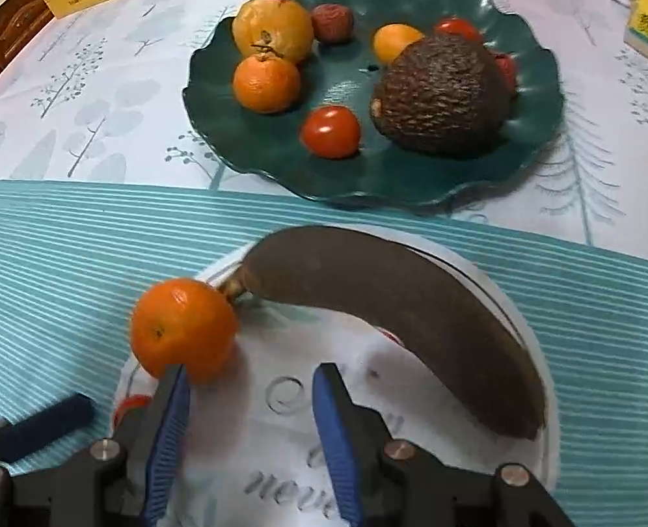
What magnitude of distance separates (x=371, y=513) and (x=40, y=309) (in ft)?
0.731

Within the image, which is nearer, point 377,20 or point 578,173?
point 578,173

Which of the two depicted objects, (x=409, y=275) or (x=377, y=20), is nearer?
(x=409, y=275)

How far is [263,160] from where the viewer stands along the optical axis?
19.8 cm

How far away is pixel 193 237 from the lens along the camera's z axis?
0.667 feet

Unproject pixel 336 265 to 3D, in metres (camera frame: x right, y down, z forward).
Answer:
(0.005, 0.001, 0.154)

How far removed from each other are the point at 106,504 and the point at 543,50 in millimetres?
302

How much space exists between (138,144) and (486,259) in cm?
23.0

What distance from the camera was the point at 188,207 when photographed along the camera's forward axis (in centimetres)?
21.3

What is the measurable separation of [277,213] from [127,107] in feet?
0.573

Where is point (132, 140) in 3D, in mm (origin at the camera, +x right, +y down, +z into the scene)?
(-132, -89, 248)

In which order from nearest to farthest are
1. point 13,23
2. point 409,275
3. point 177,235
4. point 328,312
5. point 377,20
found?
point 409,275 < point 328,312 < point 177,235 < point 377,20 < point 13,23

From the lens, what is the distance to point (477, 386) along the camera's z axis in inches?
5.19

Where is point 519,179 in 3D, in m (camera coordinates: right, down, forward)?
(0.108, -0.045, 0.195)

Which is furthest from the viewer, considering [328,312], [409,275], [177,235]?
[177,235]

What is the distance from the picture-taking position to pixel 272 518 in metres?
0.138

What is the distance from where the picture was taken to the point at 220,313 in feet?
0.491

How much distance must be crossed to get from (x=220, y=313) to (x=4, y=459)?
11.7 cm

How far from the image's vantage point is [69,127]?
0.897 ft

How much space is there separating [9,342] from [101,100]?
21.6 cm

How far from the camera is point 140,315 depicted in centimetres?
14.6

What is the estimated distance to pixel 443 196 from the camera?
0.168m

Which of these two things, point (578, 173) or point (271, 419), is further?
point (578, 173)
